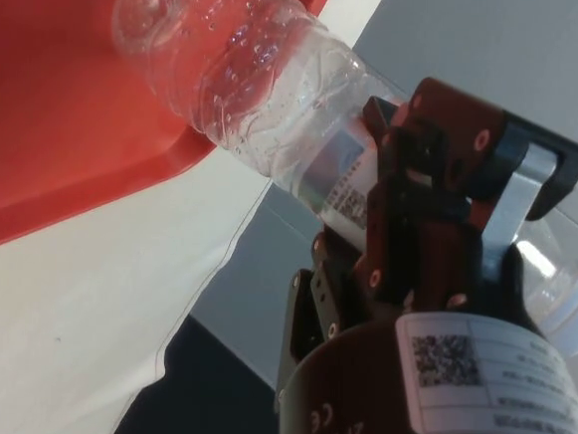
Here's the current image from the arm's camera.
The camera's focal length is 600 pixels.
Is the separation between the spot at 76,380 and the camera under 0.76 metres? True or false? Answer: true
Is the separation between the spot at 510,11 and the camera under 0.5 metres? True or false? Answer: false
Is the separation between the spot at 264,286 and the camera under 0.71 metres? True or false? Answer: false
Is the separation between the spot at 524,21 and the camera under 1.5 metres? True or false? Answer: true
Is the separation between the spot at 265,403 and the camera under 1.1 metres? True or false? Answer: false
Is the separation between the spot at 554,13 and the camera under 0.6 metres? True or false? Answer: false
